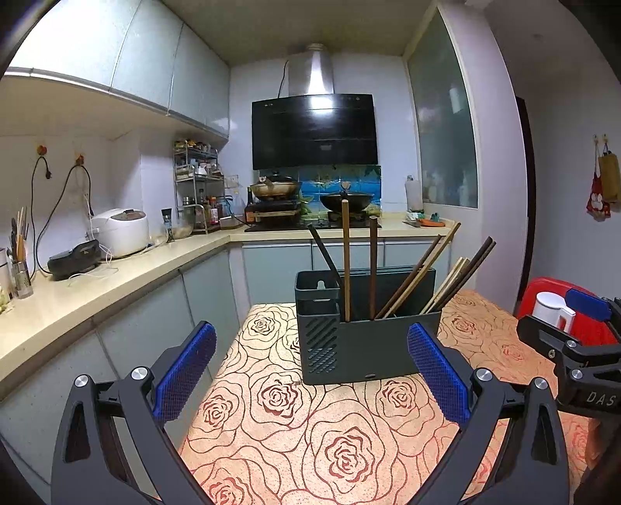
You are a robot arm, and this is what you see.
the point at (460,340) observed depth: 0.391 m
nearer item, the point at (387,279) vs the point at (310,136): the point at (387,279)
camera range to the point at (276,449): 0.217 m
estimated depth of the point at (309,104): 1.382 m
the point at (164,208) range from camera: 1.164 m
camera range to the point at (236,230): 1.394 m
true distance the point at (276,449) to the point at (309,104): 1.718 m
